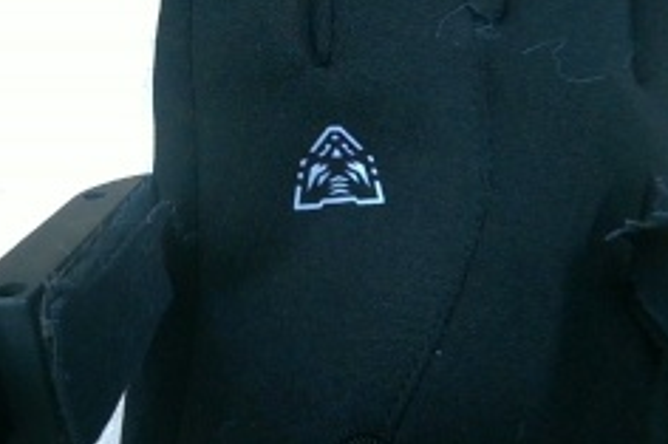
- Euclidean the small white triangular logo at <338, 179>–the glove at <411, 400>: 4 centimeters
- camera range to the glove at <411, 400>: 10 centimeters
